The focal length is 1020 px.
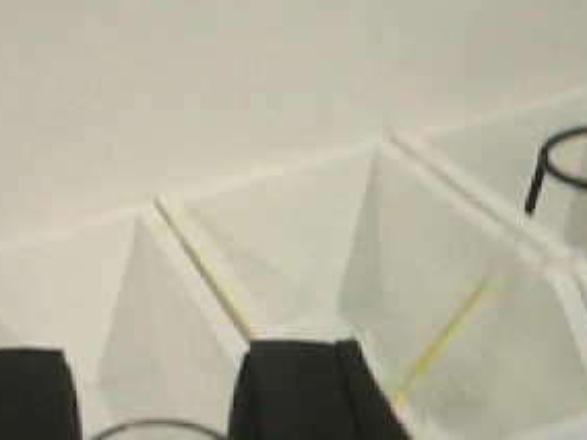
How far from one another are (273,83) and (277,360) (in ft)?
1.70

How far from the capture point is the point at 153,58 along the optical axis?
584 mm

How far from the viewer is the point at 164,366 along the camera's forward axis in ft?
1.87

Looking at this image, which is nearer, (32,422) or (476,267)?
(32,422)

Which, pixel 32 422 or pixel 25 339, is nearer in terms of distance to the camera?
pixel 32 422

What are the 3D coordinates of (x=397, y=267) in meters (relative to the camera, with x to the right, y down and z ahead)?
(0.062, 0.028, 0.633)

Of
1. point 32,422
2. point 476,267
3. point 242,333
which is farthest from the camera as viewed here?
point 476,267

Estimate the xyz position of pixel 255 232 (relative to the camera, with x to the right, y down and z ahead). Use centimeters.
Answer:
(-2.4, 0.8, 64.0)

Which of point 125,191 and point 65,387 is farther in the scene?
point 125,191

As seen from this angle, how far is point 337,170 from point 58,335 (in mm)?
202

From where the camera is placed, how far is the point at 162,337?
57.0cm

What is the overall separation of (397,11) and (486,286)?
185mm

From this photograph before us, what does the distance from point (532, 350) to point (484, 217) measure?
0.08 m

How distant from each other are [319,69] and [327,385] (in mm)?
533

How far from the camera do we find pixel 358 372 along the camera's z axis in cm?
11.5

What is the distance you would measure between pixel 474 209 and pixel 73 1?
0.25m

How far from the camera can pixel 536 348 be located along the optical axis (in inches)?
20.74

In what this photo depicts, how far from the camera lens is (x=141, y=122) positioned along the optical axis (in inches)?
23.53

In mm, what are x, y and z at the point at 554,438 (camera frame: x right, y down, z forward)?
(117, 99, 493)

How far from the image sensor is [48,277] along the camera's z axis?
23.36 inches

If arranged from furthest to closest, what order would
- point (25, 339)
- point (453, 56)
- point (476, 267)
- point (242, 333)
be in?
point (453, 56), point (25, 339), point (476, 267), point (242, 333)

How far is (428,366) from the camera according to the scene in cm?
60.8

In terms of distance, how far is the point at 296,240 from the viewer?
65.3cm
